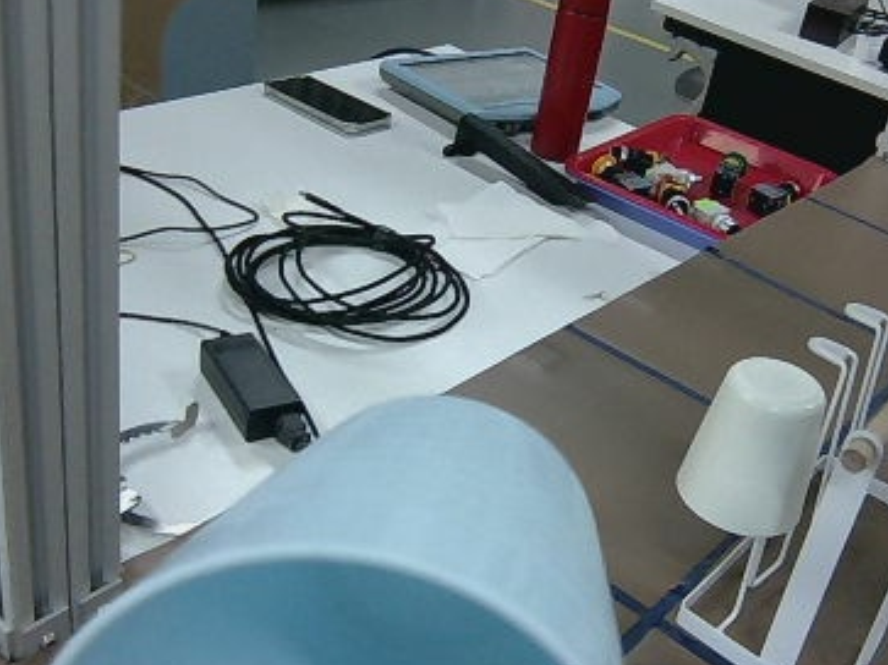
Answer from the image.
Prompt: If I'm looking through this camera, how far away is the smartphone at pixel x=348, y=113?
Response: About 56.4 inches.

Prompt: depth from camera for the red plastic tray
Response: About 60.0 inches.

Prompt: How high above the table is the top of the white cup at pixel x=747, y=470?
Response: About 6.3 inches.

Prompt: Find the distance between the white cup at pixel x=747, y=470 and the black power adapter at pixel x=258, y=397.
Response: About 16.3 inches.

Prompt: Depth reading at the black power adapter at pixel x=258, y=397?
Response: About 34.4 inches.

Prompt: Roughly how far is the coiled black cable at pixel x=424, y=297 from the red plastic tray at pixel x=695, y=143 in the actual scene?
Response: About 22.7 inches.

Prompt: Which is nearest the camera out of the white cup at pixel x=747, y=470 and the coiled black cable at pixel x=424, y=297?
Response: The white cup.

